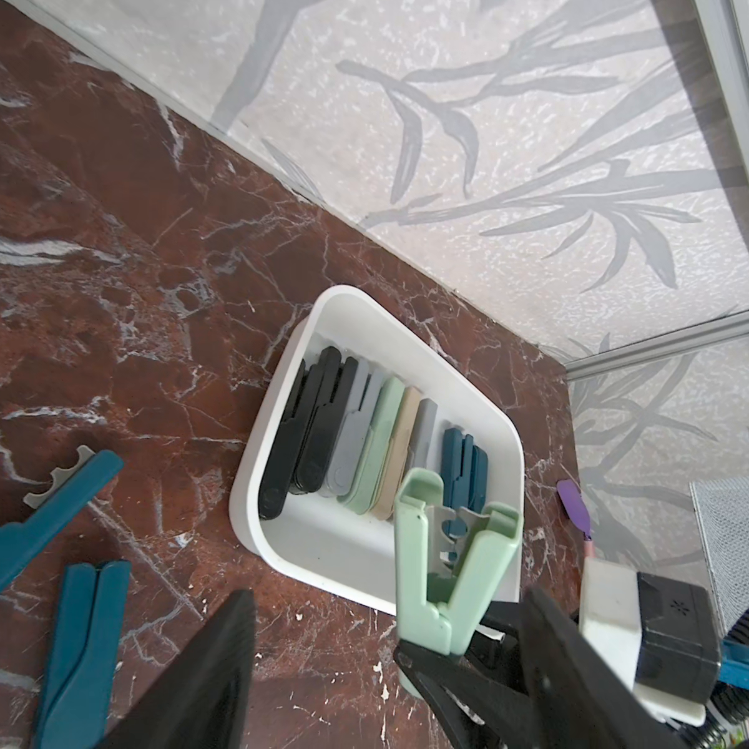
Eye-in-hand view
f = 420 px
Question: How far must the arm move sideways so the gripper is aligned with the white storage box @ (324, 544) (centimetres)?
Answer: Best guess: 5.9 centimetres left.

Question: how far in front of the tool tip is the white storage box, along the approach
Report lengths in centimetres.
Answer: Approx. 22.6 centimetres.

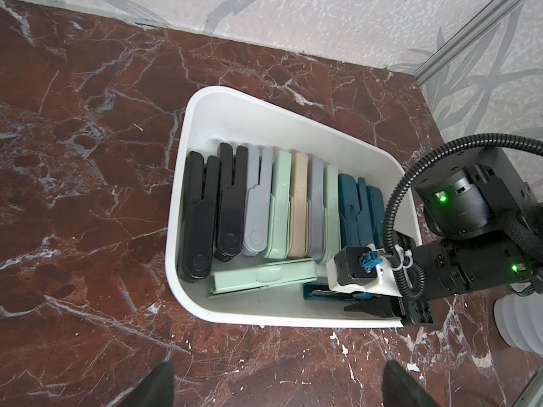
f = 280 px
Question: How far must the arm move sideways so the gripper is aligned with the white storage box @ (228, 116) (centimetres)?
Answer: Best guess: 6.4 centimetres left.

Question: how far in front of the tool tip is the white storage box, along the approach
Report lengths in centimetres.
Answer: Approx. 31.6 centimetres.

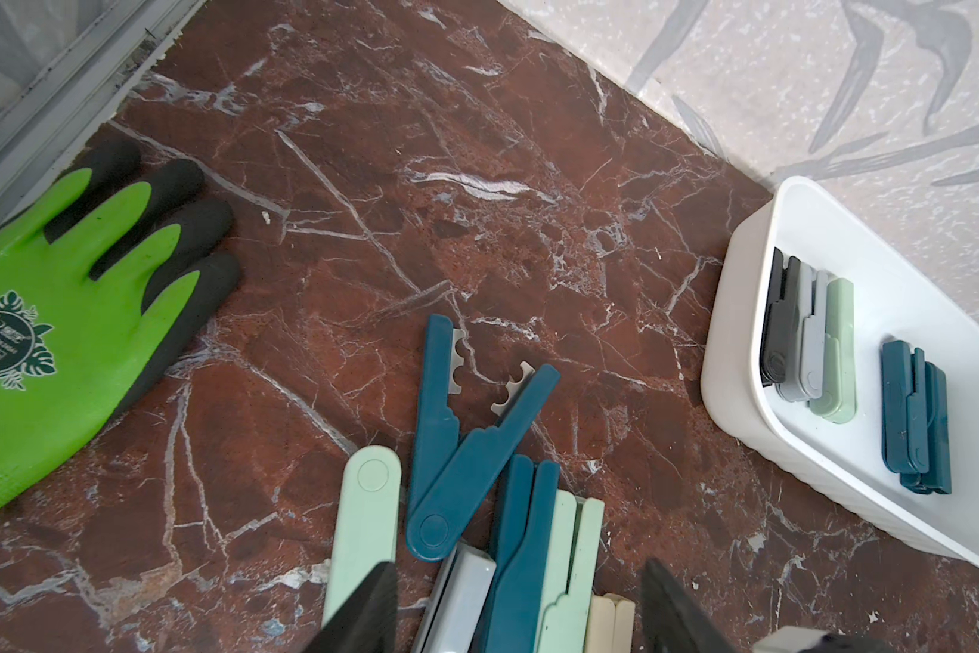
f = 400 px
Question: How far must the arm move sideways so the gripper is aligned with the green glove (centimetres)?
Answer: Best guess: 22.0 centimetres left.

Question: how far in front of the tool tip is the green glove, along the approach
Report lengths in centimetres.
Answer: Approx. 12.9 centimetres.

